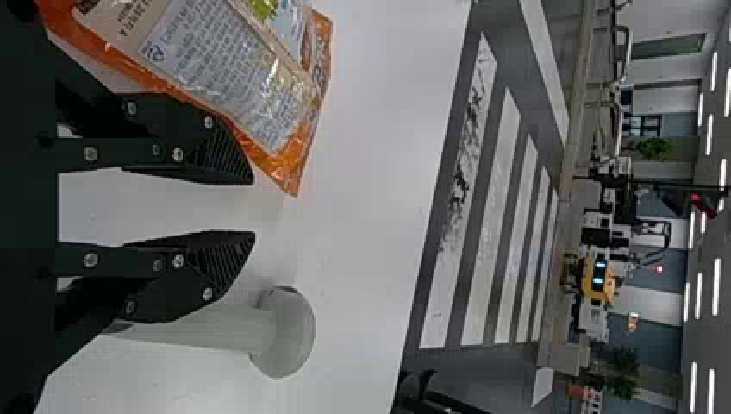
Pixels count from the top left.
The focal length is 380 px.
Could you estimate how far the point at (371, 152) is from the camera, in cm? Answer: The camera is 45.9 centimeters from the point at (371, 152).
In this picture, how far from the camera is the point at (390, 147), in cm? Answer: It's 49.3 centimeters away.
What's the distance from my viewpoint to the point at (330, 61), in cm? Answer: Around 33.0 centimeters.
